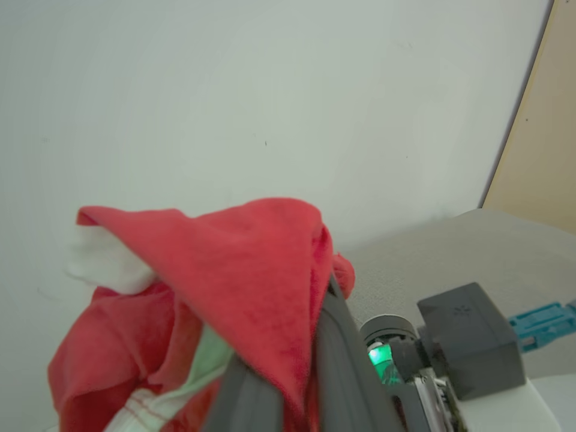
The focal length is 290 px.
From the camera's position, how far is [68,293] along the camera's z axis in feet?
1.544

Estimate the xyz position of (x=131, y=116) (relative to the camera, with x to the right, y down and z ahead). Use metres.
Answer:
(-0.241, -0.153, 0.452)

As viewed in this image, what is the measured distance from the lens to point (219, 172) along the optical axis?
574 millimetres

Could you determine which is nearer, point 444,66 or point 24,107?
point 24,107

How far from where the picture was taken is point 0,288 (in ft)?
1.341

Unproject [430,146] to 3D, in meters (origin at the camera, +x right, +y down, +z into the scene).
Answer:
(0.495, -0.244, 1.018)

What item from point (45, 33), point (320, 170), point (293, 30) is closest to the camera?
point (45, 33)

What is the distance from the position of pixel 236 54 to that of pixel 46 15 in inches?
10.58

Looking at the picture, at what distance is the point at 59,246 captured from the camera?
44.1 cm

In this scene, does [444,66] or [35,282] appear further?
[444,66]

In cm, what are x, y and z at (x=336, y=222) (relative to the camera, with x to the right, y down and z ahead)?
(14.0, 2.0, 84.7)

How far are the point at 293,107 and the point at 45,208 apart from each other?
47.3cm

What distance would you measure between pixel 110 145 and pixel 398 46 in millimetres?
708

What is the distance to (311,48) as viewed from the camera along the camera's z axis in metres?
0.605

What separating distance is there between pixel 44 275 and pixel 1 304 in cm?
7.0

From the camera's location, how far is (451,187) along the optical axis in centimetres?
124.1

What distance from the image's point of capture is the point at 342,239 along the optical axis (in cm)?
89.5

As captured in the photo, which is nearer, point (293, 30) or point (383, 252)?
point (293, 30)

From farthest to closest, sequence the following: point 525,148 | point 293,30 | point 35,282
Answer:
point 525,148, point 293,30, point 35,282

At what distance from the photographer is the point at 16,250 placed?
0.409 m

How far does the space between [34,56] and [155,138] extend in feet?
0.581

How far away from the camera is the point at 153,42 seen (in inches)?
17.23

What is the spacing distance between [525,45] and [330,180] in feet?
3.981
